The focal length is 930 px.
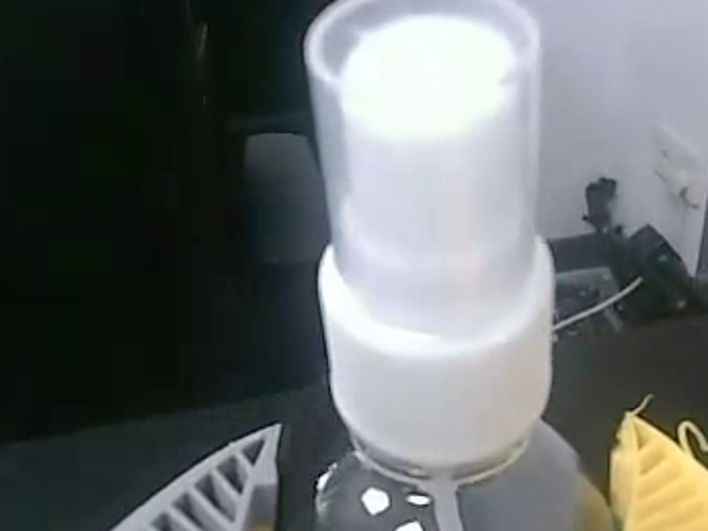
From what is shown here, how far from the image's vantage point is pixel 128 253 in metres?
0.61

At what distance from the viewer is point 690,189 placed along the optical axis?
4.017ft

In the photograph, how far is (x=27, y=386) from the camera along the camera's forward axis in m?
0.63

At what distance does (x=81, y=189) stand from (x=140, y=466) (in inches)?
11.02

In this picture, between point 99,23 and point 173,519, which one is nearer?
point 173,519

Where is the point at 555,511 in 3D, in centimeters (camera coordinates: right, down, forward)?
(2.3, 2.8, 10.5)

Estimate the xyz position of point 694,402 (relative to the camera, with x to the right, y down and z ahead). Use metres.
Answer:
(0.131, 0.053, 0.350)

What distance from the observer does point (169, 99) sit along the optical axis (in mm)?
575

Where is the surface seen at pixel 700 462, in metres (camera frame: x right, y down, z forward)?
(0.122, 0.069, 0.320)

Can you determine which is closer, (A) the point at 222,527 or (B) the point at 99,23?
(A) the point at 222,527

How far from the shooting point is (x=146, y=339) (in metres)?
0.64

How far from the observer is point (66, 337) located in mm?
626

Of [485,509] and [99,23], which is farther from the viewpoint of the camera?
[99,23]

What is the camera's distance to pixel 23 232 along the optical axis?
590 millimetres

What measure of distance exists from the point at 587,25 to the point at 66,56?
0.97 meters

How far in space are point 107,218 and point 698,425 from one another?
15.45 inches

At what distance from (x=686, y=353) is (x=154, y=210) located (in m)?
0.35

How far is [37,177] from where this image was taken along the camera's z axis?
0.58m

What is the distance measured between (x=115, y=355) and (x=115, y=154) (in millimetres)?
142

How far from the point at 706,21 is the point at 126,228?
31.41 inches

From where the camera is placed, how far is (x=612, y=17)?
1341mm
